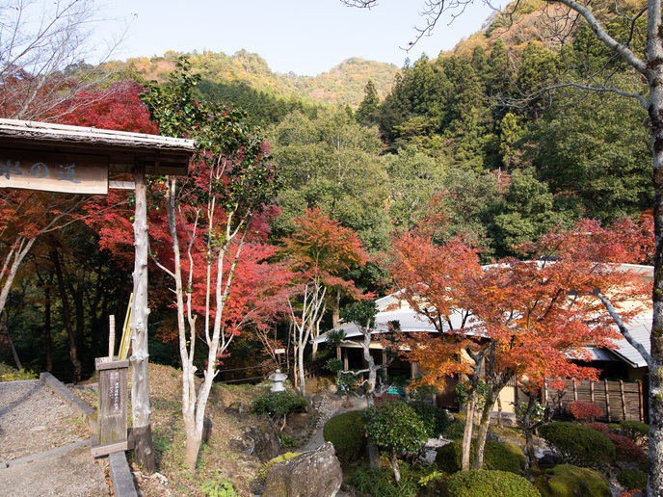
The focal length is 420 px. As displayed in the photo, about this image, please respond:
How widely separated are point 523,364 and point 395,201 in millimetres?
18281

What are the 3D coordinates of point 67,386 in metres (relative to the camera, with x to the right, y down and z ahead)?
(-5.15, 2.70, 8.15)

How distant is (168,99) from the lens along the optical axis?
19.8 feet

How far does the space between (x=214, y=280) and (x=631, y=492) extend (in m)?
9.02

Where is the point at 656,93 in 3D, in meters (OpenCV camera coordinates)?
(3.34, -1.59, 4.37)

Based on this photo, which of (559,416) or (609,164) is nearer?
(559,416)

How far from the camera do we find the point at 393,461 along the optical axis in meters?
7.80

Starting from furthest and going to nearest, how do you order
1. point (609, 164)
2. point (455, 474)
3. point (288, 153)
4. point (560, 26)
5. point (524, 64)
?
point (524, 64) > point (288, 153) > point (609, 164) > point (455, 474) > point (560, 26)

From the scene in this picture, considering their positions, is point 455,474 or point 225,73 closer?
point 455,474

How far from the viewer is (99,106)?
1078cm

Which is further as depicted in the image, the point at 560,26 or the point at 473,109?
the point at 473,109

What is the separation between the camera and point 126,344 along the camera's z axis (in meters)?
5.43

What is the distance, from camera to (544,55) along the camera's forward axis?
31272mm

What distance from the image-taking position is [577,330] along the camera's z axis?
717 centimetres

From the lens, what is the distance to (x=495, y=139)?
31806mm

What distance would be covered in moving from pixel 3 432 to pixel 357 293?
42.7 ft

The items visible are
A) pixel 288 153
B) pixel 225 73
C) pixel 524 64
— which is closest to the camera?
pixel 288 153

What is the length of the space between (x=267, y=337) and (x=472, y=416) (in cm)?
1048

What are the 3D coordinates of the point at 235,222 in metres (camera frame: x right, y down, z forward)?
(-2.17, -0.58, 9.47)

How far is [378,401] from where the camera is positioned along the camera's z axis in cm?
1062

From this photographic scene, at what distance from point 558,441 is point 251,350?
38.0 feet

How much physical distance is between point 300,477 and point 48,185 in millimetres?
4122

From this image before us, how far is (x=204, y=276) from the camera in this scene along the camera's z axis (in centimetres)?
1052
